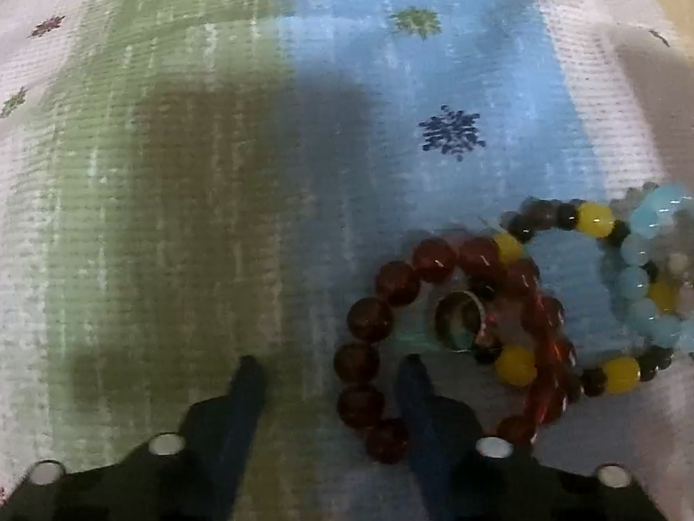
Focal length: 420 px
If the robot picked up the small bead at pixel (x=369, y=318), it would carry it to the cloth at pixel (x=128, y=146) by moving it to the left in the frame.
The answer for where the small bead is vertically in the image relative to the cloth at pixel (x=128, y=146) is down.
